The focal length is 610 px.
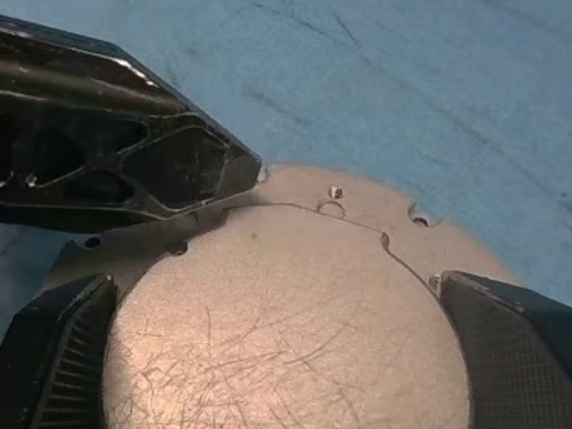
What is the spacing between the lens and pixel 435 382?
0.091 metres

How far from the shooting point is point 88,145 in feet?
0.277

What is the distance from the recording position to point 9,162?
0.080 metres

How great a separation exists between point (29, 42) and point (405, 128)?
104 millimetres

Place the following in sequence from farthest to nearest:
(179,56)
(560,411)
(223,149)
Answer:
(179,56)
(223,149)
(560,411)

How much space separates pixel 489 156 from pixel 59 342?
0.121 m

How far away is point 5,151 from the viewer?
7.9cm

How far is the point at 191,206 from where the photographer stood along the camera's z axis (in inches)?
3.87

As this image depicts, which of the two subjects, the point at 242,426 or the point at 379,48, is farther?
the point at 379,48

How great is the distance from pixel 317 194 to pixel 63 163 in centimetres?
4.8

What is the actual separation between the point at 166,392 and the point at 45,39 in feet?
0.172

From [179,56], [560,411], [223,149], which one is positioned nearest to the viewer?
[560,411]

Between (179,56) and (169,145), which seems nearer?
(169,145)

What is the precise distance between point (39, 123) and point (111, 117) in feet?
0.033

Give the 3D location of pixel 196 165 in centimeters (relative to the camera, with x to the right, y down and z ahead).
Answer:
(-1.4, -0.8, 9.5)

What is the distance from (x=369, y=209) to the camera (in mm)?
114

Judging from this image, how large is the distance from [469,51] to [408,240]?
88 millimetres

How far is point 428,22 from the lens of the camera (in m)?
0.181

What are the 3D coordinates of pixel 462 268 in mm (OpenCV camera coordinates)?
(30, 9, 109)

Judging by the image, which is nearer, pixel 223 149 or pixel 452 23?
pixel 223 149

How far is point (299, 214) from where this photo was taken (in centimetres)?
10.7

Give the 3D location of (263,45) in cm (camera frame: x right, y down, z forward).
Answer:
(-0.6, -4.7, 16.9)

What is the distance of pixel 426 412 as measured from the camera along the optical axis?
0.287 feet
